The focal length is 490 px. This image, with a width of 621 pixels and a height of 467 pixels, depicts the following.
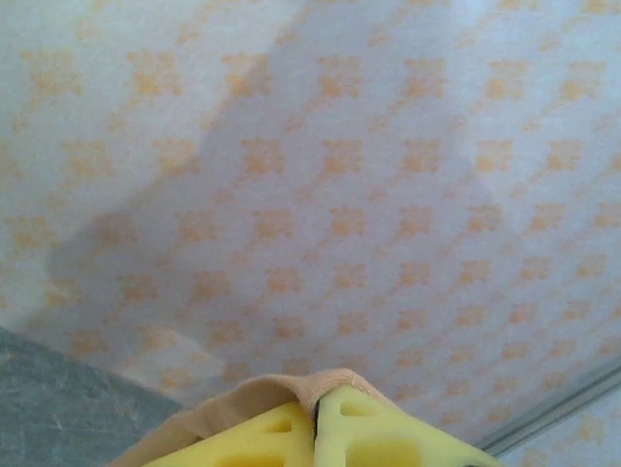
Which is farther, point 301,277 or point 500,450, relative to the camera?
point 500,450

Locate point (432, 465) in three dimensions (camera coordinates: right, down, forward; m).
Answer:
(0.016, 0.031, 0.064)

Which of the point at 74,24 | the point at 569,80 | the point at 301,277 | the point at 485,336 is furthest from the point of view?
the point at 485,336

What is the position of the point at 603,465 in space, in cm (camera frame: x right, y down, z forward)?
(50.9, 40.3, 84.0)

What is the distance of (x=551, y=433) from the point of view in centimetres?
92.5

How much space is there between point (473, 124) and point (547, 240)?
0.236 m

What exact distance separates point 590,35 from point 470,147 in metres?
0.167

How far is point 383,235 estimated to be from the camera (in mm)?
639

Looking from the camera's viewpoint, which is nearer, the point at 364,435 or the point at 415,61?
the point at 364,435

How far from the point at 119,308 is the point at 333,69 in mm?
414

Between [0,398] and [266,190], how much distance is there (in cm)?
40.1

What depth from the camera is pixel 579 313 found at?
791 millimetres

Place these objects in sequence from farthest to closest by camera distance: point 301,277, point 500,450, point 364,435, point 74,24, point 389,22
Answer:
point 500,450 > point 301,277 > point 389,22 > point 74,24 > point 364,435

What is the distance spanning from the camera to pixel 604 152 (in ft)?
1.998

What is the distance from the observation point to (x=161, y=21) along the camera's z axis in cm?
44.7

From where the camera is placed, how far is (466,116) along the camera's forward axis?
0.552 metres

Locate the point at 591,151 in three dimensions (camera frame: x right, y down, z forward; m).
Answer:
(0.353, -0.103, 0.605)

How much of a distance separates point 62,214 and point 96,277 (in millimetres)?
98

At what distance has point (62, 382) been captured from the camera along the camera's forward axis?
2.111ft

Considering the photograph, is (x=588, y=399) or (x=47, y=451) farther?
(x=588, y=399)

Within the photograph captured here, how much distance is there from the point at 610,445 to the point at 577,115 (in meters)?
0.618

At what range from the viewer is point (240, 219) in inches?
23.27

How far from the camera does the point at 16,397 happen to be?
58.5 centimetres
